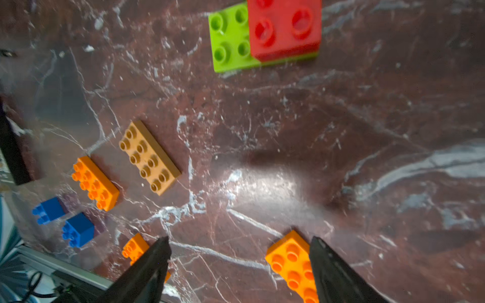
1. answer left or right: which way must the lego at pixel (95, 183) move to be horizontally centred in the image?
right
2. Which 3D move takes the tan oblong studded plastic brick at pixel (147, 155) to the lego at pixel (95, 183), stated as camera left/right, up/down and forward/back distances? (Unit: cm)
8.5 centimeters left, 3.3 centimeters down and 4.3 centimeters forward
